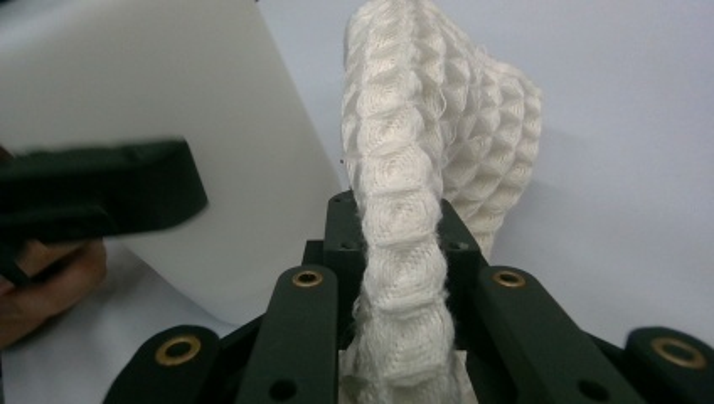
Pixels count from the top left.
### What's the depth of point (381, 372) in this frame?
7.2 centimetres

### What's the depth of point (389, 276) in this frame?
7.4 centimetres

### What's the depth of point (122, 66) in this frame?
11.8 centimetres

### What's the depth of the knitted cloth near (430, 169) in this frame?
8.0 centimetres

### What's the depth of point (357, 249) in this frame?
8.2 centimetres

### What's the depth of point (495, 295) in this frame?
6.9 centimetres

